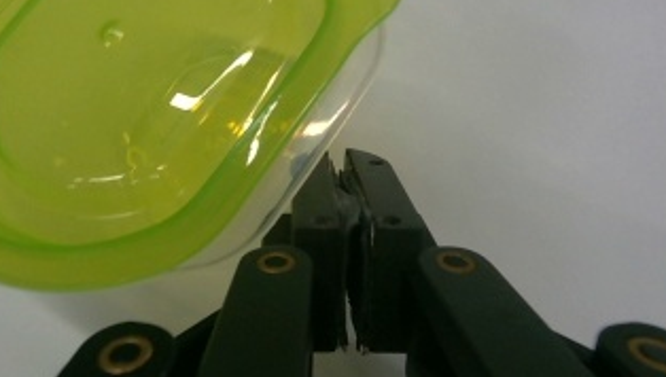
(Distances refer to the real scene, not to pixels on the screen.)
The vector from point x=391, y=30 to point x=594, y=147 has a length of 7.0 cm.
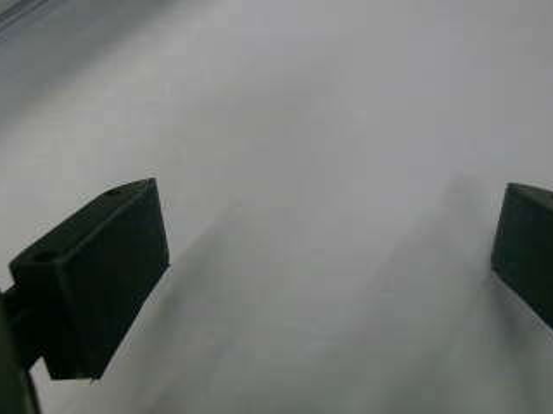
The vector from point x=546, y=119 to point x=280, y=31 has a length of 10.0 cm.
